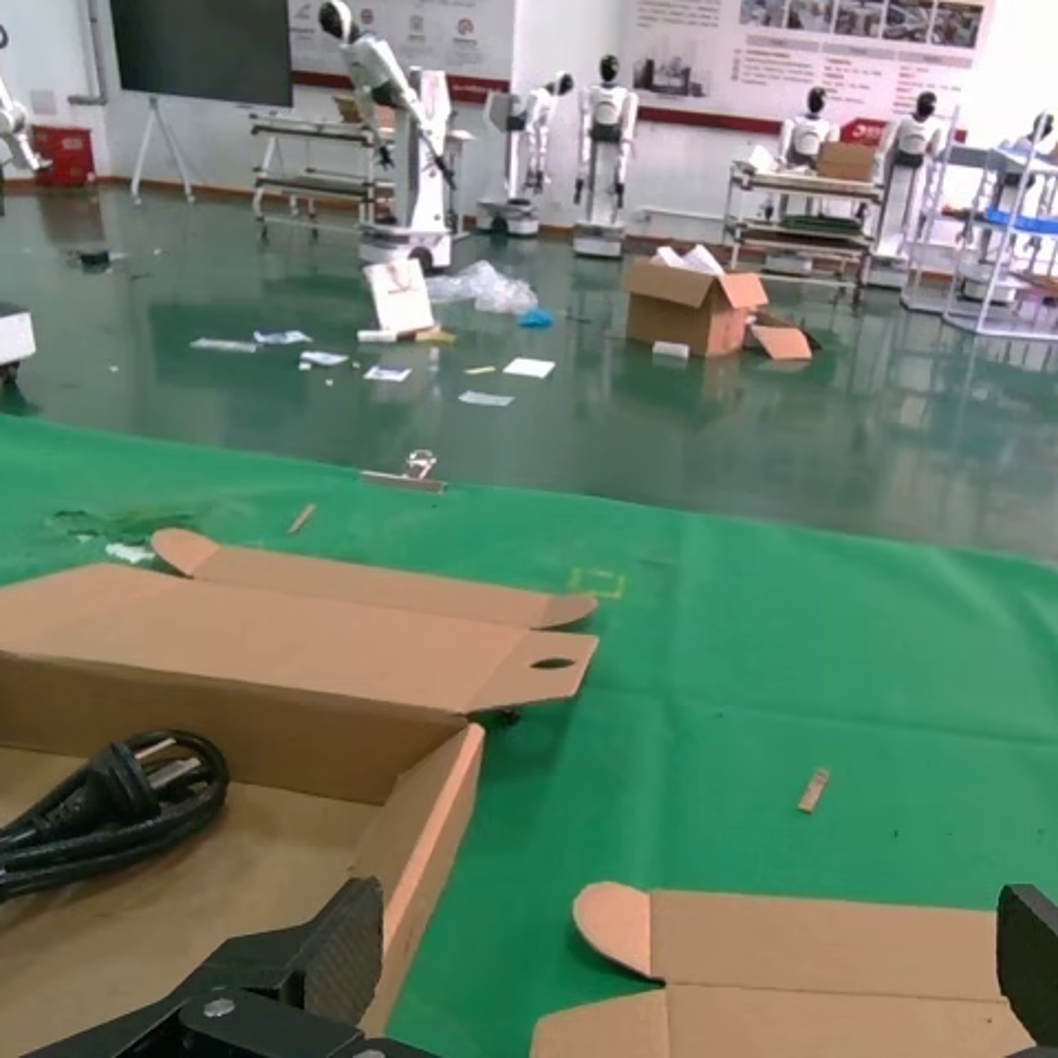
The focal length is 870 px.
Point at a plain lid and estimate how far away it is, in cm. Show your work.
Location: (245, 567)
Opposite edges: (155, 549), (582, 616)
Span in pixels = sqrt((582 - 155)^2 + (616 - 549)^2) = 432 px
Physical span: about 28.9 cm
Depth = focal length * physical span / span in pixels = 870 * 28.9 / 432 = 58.2 cm
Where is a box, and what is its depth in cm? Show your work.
Location: (695, 309)
Opposite edges: (629, 302), (747, 318)
Span in pixels = sqrt((747 - 629)^2 + (318 - 302)^2) = 119 px
Physical span: about 57.0 cm
Depth = focal length * physical span / span in pixels = 870 * 57.0 / 119 = 416.7 cm
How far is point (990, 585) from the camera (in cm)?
66.6
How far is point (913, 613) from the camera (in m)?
0.618
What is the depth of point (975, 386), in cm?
399.9
